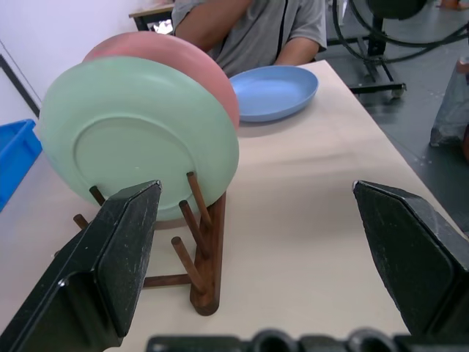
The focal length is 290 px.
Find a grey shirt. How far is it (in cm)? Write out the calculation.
Pixel: (253, 44)
Endpoints: (214, 46), (324, 14)
Size in the image = √((324 - 214)² + (46 - 14)²) = 115 px
Actual size ≈ 35.0 cm
Distance = focal length · actual size / size in the image = 290 · 35.0 / 115 = 88.3 cm
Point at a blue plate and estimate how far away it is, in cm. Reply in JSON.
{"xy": [289, 92], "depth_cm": 54.1}
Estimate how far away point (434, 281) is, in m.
0.064
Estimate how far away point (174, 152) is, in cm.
22.8
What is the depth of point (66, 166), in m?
0.238
